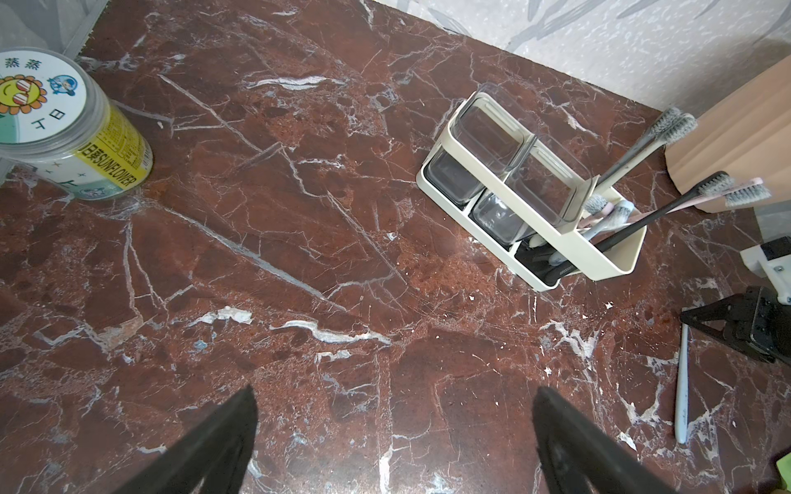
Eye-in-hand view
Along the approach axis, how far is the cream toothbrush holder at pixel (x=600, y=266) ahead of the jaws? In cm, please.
17.6 centimetres
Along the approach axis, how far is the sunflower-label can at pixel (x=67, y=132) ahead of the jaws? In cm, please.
15.5 centimetres
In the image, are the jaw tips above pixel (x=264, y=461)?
Yes
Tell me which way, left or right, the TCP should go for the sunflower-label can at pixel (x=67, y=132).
Left
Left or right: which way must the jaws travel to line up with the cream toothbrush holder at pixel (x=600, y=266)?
Right
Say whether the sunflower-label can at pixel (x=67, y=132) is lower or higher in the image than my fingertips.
Higher
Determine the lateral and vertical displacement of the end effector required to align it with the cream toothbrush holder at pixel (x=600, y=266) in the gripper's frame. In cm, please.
20.7 centimetres to the right and 5.5 centimetres down
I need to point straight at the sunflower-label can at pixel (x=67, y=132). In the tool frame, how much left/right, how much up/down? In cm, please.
24.0 centimetres to the left and 6.6 centimetres up
